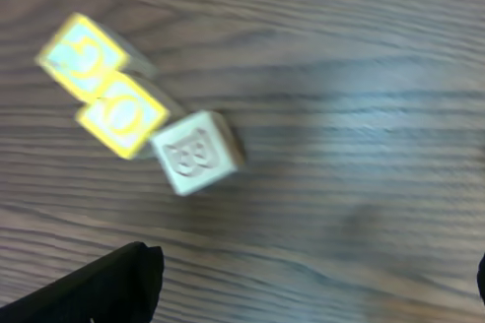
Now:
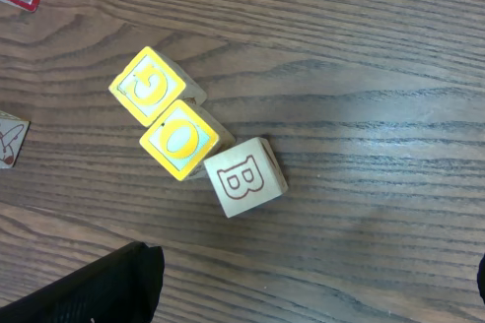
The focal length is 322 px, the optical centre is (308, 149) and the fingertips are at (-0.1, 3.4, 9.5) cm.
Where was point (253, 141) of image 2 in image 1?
[203, 114]
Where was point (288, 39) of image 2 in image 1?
[239, 8]
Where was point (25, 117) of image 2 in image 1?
out of view
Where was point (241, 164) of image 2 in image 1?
[191, 140]
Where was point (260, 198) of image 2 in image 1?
[213, 174]
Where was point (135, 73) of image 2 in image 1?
[66, 43]
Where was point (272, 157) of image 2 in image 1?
[226, 131]
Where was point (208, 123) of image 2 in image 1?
[154, 97]
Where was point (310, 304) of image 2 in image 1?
[273, 281]
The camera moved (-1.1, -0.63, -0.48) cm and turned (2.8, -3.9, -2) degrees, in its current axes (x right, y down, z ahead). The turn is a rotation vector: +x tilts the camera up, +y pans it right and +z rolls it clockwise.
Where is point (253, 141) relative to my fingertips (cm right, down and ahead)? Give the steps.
Match in image 1: (203, 114)
Lens distortion: small
Corrected for the turn = (203, 114) rotated by (-2.8, 3.9, 2) degrees = (228, 127)
Disparity in x = 228 − 253 = -25 px
Pixels from centre = 228 − 308 = -80 px
Depth = (focal length × move right − pixels from centre × move ahead) ÷ disparity = (322 × (-1.1) − (-80) × (-0.48)) ÷ (-25) = (-354.2 − 38.4) ÷ (-25) = -392.6 ÷ (-25) = 15.7 cm
Right of the camera = (x − centre x) × depth ÷ focal length = (253 − 308) × 15.7 ÷ 322 = -2.7 cm
Down from the camera = (y − centre y) × depth ÷ focal length = (141 − 149) × 15.7 ÷ 322 = -0.4 cm
From the fingertips = (right, down, depth) − fingertips = (-2.7, -0.4, 15.7) − (-0.1, 3.4, 9.5) = (-2.6, -3.8, 6.2) cm
Is that point where the fingertips would close? no
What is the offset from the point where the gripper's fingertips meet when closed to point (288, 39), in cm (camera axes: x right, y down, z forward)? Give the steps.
Match in image 1: (239, 8)
Lens distortion: small
Corrected for the turn = (239, 8) rotated by (-2.8, 3.9, 2) degrees = (267, 26)
Disparity in x = 267 − 288 = -21 px
Pixels from centre = 267 − 308 = -41 px
Depth = (focal length × move right − pixels from centre × move ahead) ÷ disparity = (322 × (-1.1) − (-41) × (-0.48)) ÷ (-21) = (-354.2 − 19.68) ÷ (-21) = -373.88 ÷ (-21) = 17.8 cm
Right of the camera = (x − centre x) × depth ÷ focal length = (288 − 308) × 17.8 ÷ 322 = -1.1 cm
Down from the camera = (y − centre y) × depth ÷ focal length = (39 − 149) × 17.8 ÷ 322 = -6.1 cm
From the fingertips = (right, down, depth) − fingertips = (-1.1, -6.1, 17.8) − (-0.1, 3.4, 9.5) = (-1.0, -9.5, 8.3) cm
Is that point where the fingertips would close? no
